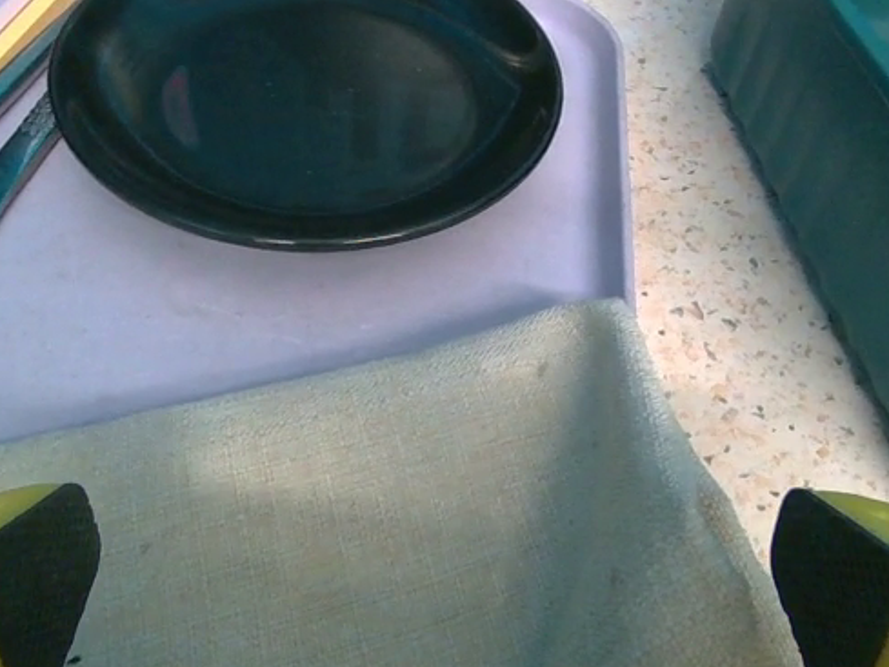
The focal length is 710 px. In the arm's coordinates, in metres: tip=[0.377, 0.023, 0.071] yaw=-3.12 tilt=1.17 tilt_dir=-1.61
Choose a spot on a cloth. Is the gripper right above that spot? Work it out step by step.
Cloth: at (486, 518)
Going straight down, the gripper lands at: (405, 608)
Error right in the picture: about 0.014 m
Error up in the picture: about 0.016 m
Picture right, in the arm's axes = (cos(yaw), sin(yaw)) = (cos(-3.12), sin(-3.12)) = (-1.000, -0.022)
Picture up, in the arm's axes = (-sin(yaw), cos(yaw)) = (0.022, -1.000)
Move = error right * picture right + error up * picture up = 0.014 * (-1.000, -0.022) + 0.016 * (0.022, -1.000) = (-0.014, -0.016) m
Goal = tip + move = (0.377, 0.023) + (-0.014, -0.016) = (0.363, 0.007) m
Distance to move = sqrt((-0.014)^2 + (-0.016)^2) = 0.021 m
Lined up (within 0.02 m)? 0.021 >= 0.02, so no
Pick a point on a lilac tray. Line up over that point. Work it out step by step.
Lilac tray: at (93, 313)
Going straight down, the gripper lands at: (405, 608)
Error right in the picture: about -0.078 m
Error up in the picture: about 0.068 m
Picture right, in the arm's axes = (cos(yaw), sin(yaw)) = (cos(-3.12), sin(-3.12)) = (-1.000, -0.022)
Picture up, in the arm's axes = (-sin(yaw), cos(yaw)) = (0.022, -1.000)
Move = error right * picture right + error up * picture up = -0.078 * (-1.000, -0.022) + 0.068 * (0.022, -1.000) = (0.079, -0.066) m
Goal = tip + move = (0.377, 0.023) + (0.079, -0.066) = (0.456, -0.043) m
Distance to move = sqrt(0.079^2 + (-0.066)^2) = 0.103 m
Already lined up (within 0.02 m)? 0.103 >= 0.02, so no
